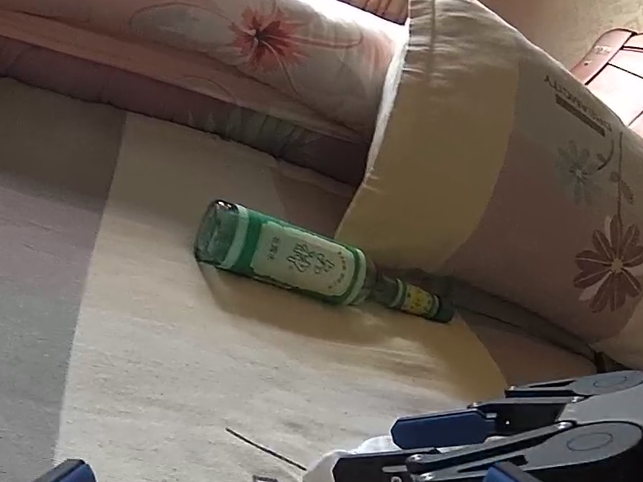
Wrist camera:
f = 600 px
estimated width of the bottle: 1.8 in.
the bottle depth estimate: 16.8 in.
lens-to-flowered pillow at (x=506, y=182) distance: 20.6 in.
